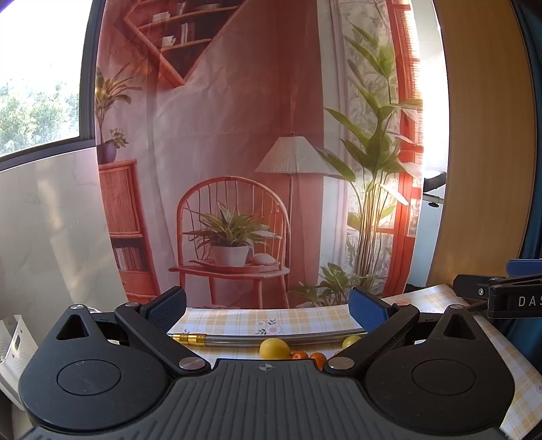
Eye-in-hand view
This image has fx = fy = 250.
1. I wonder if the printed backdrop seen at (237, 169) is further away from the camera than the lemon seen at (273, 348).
Yep.
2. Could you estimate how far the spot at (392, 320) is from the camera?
About 8.2 cm.
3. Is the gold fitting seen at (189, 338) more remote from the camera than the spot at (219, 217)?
Nope.
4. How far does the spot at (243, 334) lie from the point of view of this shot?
About 56.2 cm.
